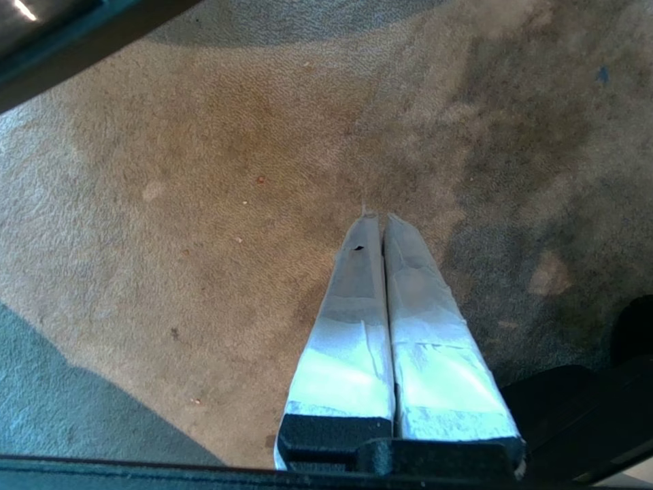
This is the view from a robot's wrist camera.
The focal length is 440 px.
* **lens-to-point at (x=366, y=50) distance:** 43.6 cm
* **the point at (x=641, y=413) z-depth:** 27.6 cm
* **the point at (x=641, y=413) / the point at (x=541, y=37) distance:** 34.5 cm
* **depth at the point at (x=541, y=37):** 42.3 cm
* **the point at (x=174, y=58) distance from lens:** 44.9 cm
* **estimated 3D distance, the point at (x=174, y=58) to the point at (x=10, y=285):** 32.7 cm
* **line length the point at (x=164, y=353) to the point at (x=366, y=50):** 40.8 cm
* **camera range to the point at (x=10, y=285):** 52.0 cm
